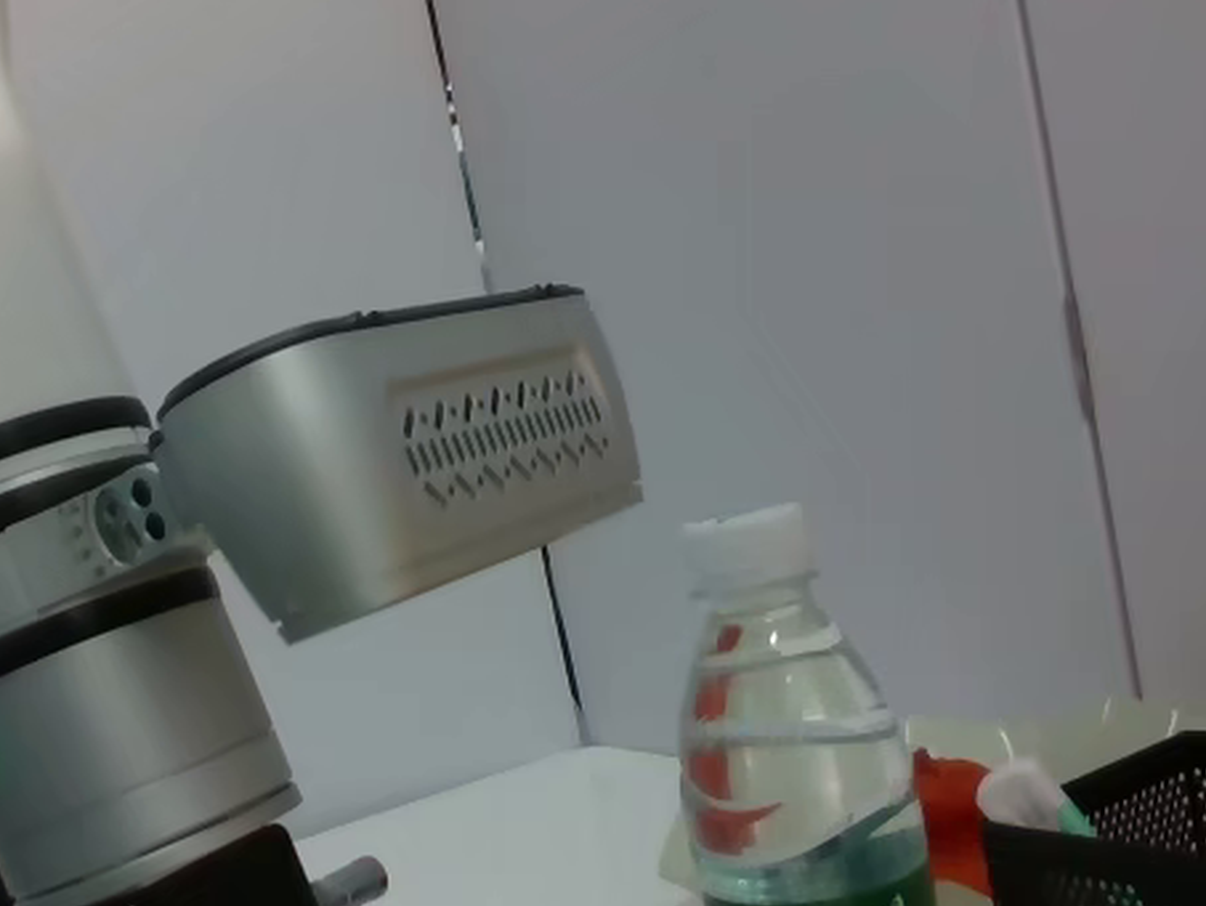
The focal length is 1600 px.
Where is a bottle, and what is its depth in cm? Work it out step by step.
Pixel: (822, 896)
Opposite edges: (694, 876), (926, 834)
Size in the image = √((926 − 694)² + (876 − 834)²) = 236 px
Actual size ≈ 6.0 cm
Distance = focal length × actual size ÷ size in the image = 1600 × 6.0 ÷ 236 = 40.7 cm
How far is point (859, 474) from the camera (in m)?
0.739
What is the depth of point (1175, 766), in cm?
38.0
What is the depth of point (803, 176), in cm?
72.2
